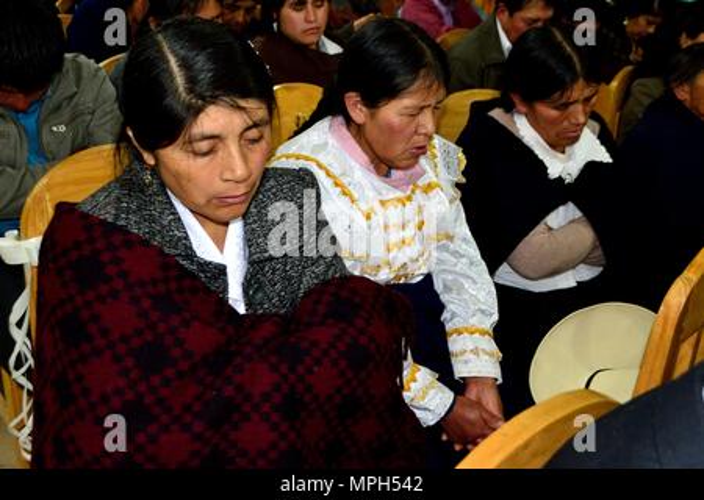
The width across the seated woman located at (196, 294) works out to 47 centimeters.
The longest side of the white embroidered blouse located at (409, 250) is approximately 58 centimeters.
